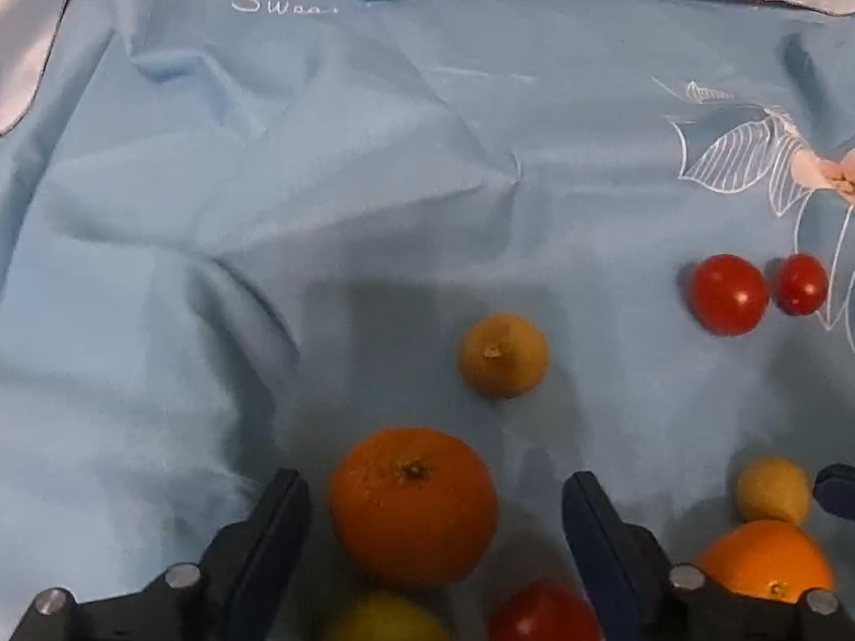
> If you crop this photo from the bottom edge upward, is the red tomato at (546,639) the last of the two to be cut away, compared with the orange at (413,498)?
no
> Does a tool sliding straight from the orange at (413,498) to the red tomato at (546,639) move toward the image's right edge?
yes
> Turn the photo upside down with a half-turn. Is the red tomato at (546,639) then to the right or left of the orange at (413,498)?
left
